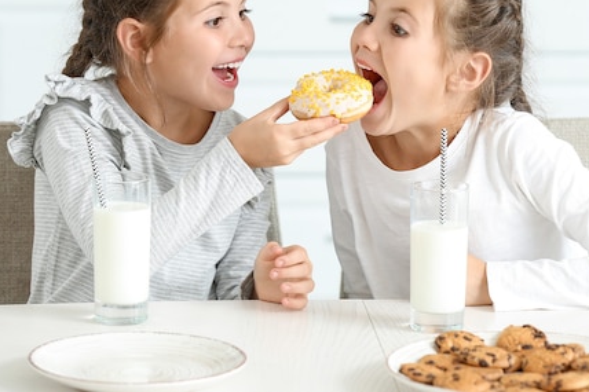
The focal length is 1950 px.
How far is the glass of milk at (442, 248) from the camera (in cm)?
204.8
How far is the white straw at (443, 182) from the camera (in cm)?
204.6
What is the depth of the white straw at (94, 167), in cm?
205.3
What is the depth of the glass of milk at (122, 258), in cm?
203.7
